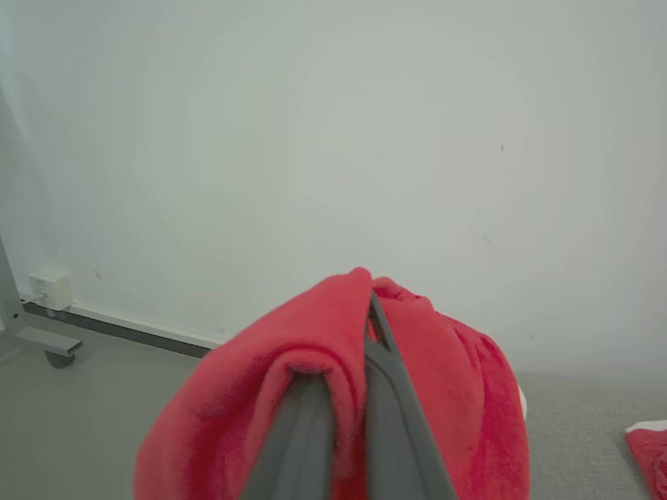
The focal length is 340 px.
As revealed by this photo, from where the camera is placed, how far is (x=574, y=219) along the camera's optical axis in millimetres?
554

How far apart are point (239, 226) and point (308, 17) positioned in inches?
15.85

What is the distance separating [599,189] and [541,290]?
200mm

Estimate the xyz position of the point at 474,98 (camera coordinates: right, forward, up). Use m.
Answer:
(0.227, 0.546, 0.245)

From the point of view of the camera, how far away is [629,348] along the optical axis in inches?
23.33

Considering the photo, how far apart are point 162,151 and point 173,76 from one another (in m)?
0.148

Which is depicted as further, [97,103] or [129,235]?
[129,235]

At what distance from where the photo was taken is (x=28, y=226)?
2.984 ft

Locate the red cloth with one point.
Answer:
(349, 357)

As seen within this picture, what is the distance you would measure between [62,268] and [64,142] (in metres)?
0.343

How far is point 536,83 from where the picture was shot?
515mm

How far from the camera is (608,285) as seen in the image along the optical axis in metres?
0.570

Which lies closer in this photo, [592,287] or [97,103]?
[592,287]

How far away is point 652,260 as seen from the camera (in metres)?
0.536

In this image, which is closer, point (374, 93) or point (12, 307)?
point (374, 93)

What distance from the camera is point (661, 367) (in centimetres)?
58.5

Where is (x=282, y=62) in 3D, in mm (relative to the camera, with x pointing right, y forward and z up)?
(-88, 614, 325)

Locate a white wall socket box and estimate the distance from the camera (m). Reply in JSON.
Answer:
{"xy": [51, 286], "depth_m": 0.899}

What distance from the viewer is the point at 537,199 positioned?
1.844 feet
